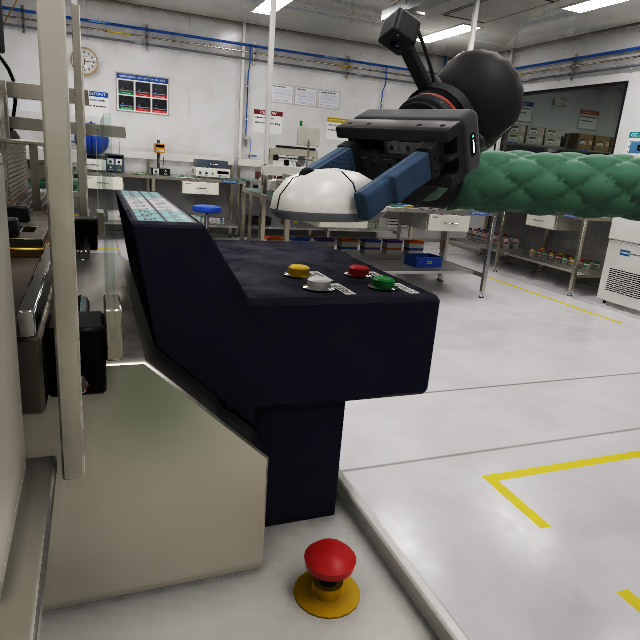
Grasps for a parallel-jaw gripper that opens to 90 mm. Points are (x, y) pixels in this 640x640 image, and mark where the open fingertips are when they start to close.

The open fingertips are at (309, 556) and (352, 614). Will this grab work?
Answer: Yes

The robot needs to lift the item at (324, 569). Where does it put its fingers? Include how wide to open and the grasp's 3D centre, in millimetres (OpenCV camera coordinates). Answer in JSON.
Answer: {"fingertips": [[281, 606], [369, 562]], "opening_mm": 87, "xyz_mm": [6, 202, 430]}

